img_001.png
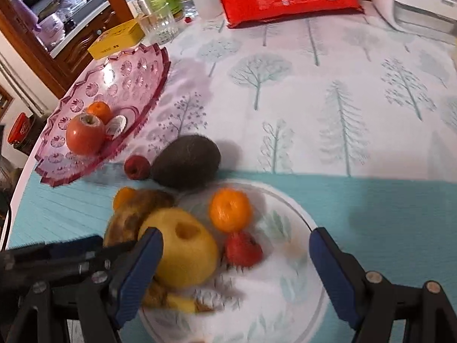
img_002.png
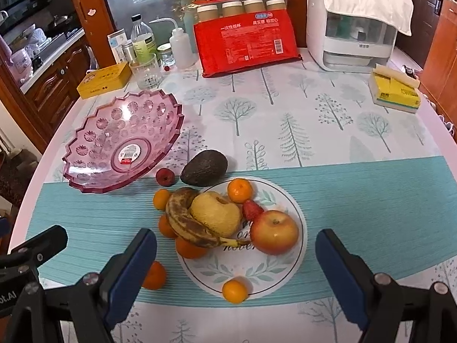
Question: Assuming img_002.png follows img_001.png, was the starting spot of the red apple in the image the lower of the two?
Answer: no

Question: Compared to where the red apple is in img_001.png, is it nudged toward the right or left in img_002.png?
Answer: right

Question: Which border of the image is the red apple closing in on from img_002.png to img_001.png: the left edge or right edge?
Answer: left edge

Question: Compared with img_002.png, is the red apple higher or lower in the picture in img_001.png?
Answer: higher

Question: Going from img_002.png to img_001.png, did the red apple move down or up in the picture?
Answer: up

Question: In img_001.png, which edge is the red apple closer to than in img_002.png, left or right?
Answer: left

